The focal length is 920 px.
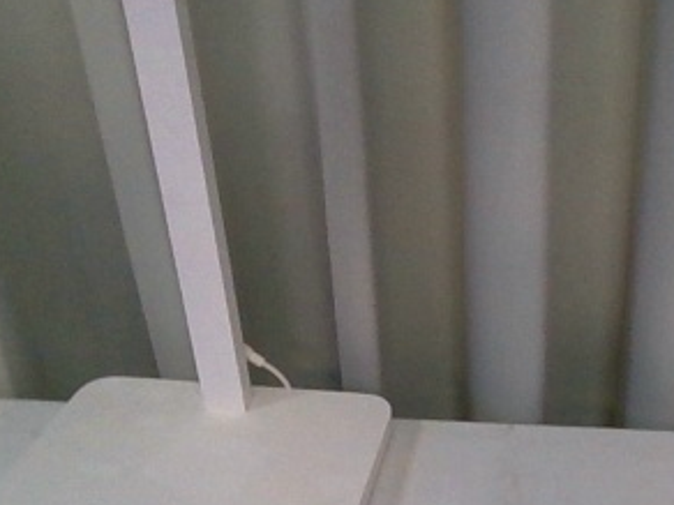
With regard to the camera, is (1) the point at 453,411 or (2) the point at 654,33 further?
(1) the point at 453,411

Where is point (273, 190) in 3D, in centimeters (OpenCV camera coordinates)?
(-3.8, -3.8, 59.5)

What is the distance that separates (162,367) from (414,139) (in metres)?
0.234

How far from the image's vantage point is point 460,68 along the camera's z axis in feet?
1.769

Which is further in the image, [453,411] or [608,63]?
[453,411]

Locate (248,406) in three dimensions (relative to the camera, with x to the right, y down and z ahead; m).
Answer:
(-0.054, 0.096, 0.572)

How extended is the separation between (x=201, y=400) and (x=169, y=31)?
0.812ft

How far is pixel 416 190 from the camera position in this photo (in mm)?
572

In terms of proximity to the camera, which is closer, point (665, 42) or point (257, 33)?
point (665, 42)

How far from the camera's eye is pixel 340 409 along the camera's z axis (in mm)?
576

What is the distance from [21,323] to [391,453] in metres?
0.294

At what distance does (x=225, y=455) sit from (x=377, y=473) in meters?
0.090

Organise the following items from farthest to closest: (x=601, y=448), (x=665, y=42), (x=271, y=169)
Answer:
(x=271, y=169) > (x=601, y=448) > (x=665, y=42)

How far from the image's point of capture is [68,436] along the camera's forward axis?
57.4 cm

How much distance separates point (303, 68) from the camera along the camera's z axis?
0.561 meters

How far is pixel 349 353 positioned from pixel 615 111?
0.228 meters

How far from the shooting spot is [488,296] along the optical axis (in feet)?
1.876

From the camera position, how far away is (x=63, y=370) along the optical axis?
695 mm

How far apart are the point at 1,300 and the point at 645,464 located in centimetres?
44.5

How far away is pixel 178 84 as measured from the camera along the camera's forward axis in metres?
0.464

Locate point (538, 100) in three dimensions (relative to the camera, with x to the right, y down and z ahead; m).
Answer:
(0.114, -0.085, 0.519)

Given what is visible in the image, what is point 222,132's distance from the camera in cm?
59.2

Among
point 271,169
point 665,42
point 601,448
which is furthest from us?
point 271,169
